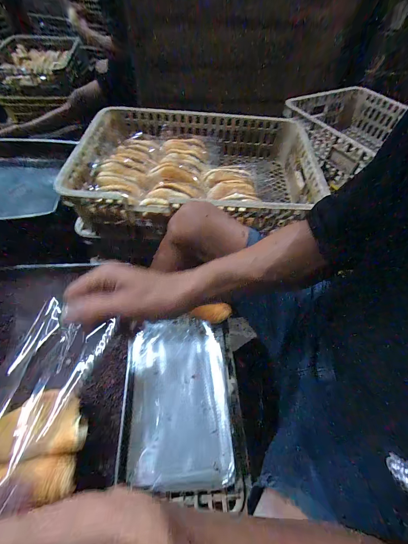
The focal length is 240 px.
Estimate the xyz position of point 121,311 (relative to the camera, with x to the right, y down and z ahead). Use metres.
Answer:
(-0.077, 0.037, 0.223)

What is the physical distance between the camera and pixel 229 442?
1.261 ft

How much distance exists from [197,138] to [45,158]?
0.552 metres

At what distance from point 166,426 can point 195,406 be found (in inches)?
2.20

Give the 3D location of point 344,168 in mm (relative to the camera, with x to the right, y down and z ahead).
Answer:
(428, -315, 723)

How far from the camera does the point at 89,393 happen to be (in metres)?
0.392

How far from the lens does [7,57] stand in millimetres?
1345

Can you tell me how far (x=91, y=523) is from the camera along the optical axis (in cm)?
14.1

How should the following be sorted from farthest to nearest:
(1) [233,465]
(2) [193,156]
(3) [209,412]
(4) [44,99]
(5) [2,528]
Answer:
(4) [44,99] > (2) [193,156] > (3) [209,412] > (1) [233,465] > (5) [2,528]

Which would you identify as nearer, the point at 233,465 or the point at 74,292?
the point at 74,292

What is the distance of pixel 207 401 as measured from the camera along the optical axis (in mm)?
421

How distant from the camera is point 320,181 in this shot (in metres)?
0.557

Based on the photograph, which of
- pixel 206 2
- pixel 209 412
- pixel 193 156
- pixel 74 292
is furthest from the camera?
pixel 193 156

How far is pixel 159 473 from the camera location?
0.358 metres

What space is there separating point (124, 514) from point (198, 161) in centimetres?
75.4

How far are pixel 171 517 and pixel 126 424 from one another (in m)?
0.269

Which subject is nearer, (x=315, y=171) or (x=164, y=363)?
(x=164, y=363)

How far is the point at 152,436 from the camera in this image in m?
0.386

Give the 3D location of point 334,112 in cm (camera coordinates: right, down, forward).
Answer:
(50.7, -62.0, 92.8)

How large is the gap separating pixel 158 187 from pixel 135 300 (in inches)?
16.23

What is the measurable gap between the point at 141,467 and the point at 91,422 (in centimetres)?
10.3

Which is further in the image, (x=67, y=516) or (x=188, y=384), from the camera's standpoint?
(x=188, y=384)

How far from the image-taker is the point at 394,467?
198mm
